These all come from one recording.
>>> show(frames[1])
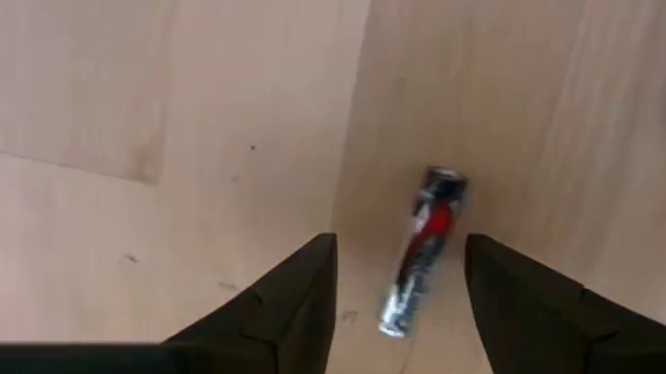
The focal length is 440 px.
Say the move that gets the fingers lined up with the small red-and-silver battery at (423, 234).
Right: 0.3 cm, then up: 0.4 cm.
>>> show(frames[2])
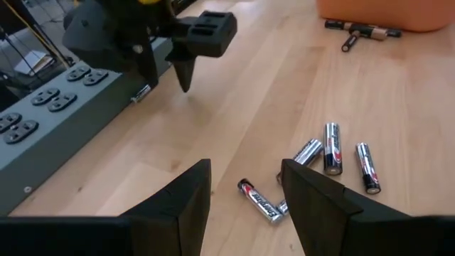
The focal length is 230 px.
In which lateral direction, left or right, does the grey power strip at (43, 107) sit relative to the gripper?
Left.
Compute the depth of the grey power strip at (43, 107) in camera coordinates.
27.3 cm.
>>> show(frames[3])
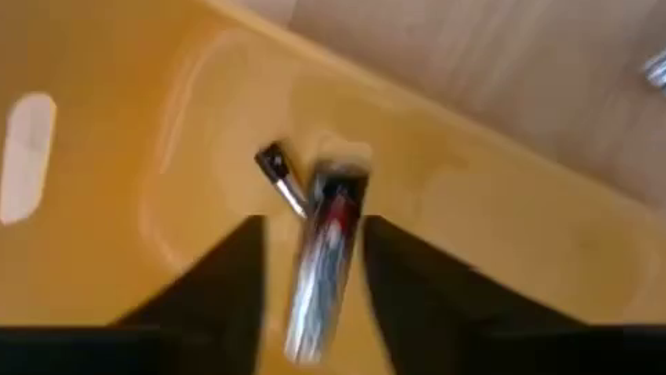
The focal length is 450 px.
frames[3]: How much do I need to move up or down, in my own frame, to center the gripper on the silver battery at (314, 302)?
Down: 1.7 cm.
